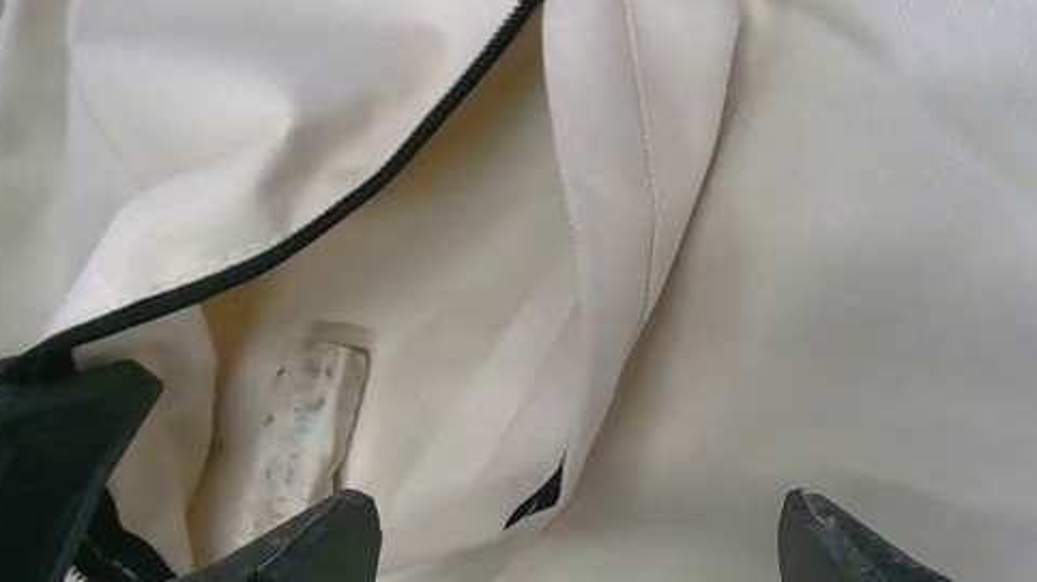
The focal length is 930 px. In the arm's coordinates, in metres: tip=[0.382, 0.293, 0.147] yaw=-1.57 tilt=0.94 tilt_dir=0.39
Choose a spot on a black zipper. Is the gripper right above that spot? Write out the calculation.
Black zipper: at (41, 361)
Going straight down, the gripper lands at: (708, 477)
Error right in the image ≈ -0.122 m
Error up in the image ≈ 0.026 m
Image right, in the arm's axes = (cos(yaw), sin(yaw)) = (cos(-1.57), sin(-1.57)) = (0.001, -1.000)
Image up, in the arm's axes = (-sin(yaw), cos(yaw)) = (1.000, 0.001)
Move = error right × image right + error up × image up = -0.122 × (0.001, -1.000) + 0.026 × (1.000, 0.001) = (0.026, 0.122) m
New position = tip + move = (0.382, 0.293) + (0.026, 0.122) = (0.408, 0.415) m
Distance to move = √(0.026² + 0.122²) = 0.125 m
Lined up (within 0.02 m)? 0.125 ≥ 0.02, so no
